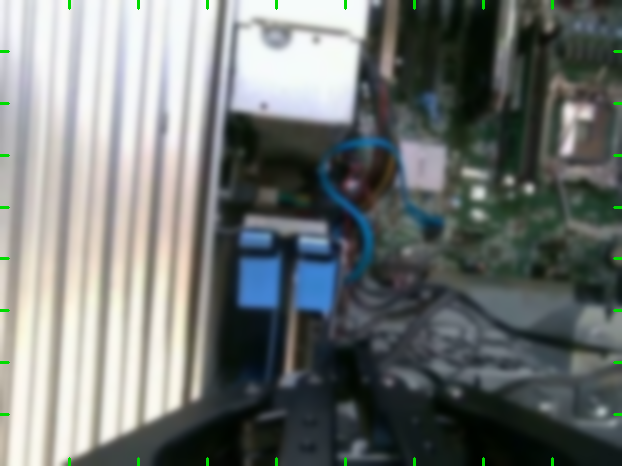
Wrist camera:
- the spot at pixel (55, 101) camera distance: 33.2 cm
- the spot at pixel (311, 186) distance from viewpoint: 31.5 cm
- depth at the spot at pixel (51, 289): 33.7 cm
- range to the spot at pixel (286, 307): 22.8 cm
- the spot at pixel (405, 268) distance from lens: 34.3 cm
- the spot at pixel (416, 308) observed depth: 35.5 cm
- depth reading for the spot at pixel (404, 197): 33.0 cm
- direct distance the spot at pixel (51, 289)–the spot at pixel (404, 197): 32.1 cm
